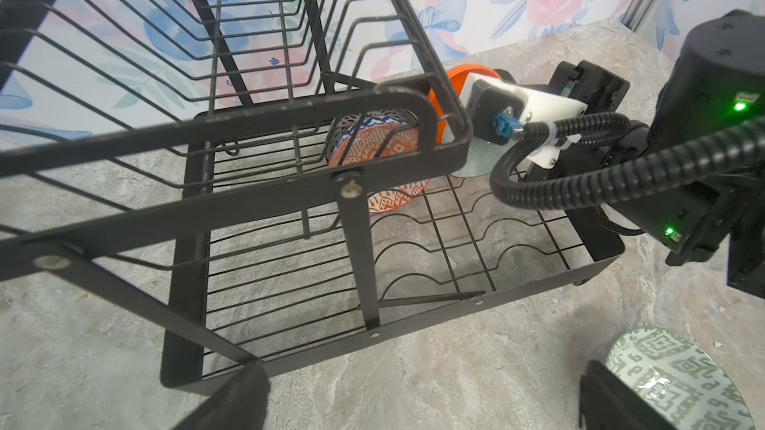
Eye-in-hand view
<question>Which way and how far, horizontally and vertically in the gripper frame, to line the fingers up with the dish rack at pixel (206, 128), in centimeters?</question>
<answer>left by 5.9, up by 6.3</answer>
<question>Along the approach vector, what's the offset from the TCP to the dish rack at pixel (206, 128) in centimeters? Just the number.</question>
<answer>2.7</answer>
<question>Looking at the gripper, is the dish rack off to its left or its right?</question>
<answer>left</answer>
